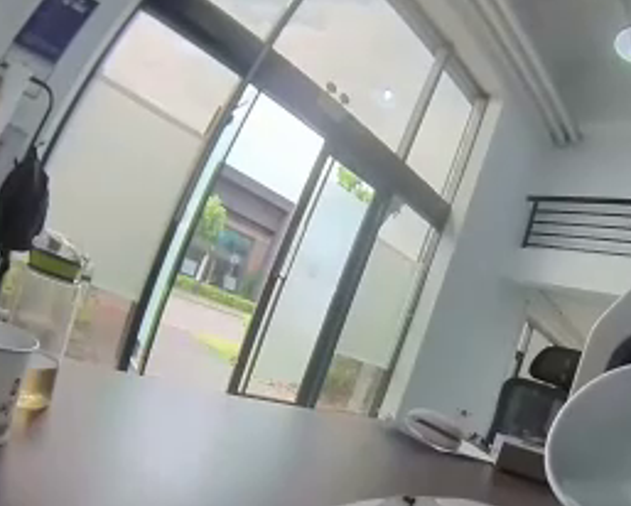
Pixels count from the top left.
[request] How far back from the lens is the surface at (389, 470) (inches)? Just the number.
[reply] 20.0
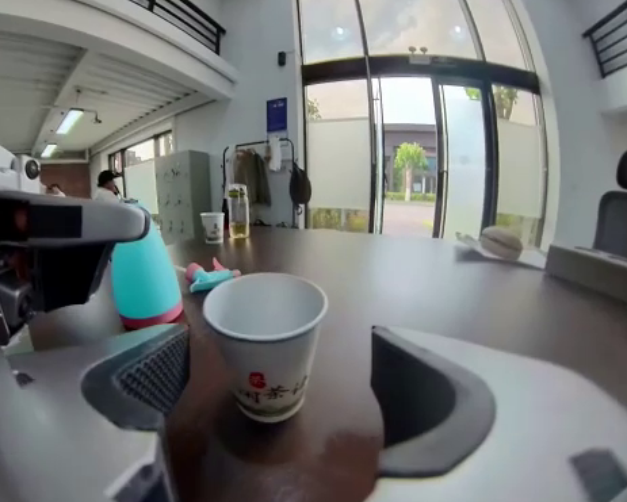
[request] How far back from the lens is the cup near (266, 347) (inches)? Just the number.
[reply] 3.8
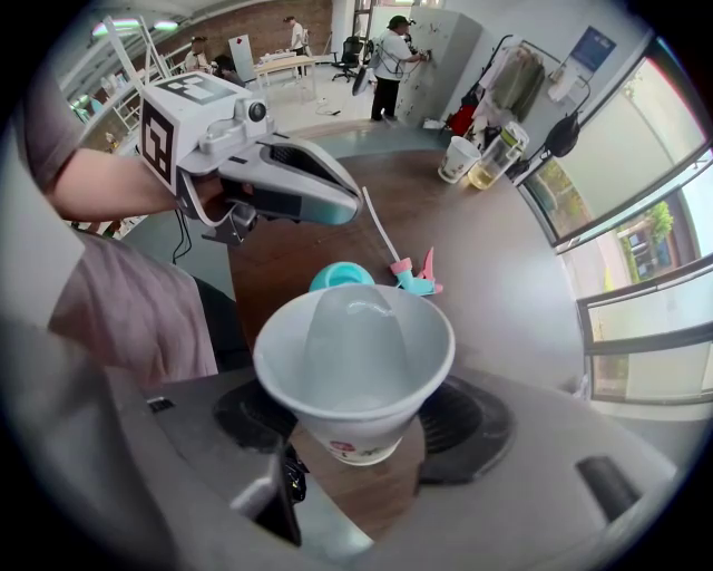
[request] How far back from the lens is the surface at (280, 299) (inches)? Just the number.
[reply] 9.2
